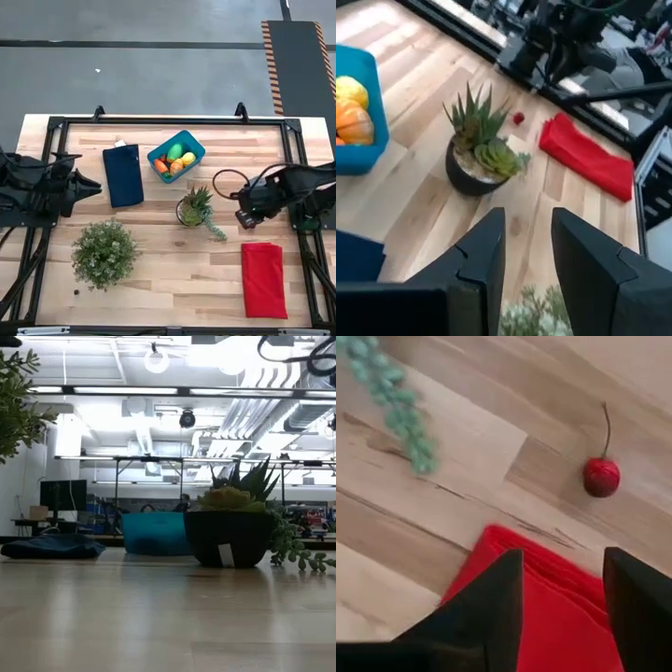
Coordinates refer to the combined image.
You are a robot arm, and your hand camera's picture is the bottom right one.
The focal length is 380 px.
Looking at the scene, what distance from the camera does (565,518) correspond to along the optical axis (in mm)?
236

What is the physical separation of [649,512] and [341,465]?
0.652 ft

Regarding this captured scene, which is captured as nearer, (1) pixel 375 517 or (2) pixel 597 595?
(2) pixel 597 595

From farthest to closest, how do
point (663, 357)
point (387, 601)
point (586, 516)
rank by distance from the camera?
1. point (387, 601)
2. point (586, 516)
3. point (663, 357)

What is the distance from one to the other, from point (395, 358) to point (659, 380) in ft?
0.493

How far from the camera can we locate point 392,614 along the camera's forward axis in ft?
0.941

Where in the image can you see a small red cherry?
(601,476)

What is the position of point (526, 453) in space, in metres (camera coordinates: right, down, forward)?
(0.014, -0.031, 0.227)

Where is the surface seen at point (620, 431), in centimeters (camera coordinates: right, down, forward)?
(6.7, -4.2, 21.2)

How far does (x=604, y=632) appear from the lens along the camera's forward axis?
0.238m

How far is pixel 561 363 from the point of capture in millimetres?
205

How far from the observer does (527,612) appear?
0.802ft

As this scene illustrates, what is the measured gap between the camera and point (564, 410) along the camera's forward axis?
21.4 cm

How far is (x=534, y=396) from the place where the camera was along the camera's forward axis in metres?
0.214

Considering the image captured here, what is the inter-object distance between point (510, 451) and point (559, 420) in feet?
0.114

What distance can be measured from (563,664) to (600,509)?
0.353ft

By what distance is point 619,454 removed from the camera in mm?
217

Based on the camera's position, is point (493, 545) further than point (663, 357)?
Yes
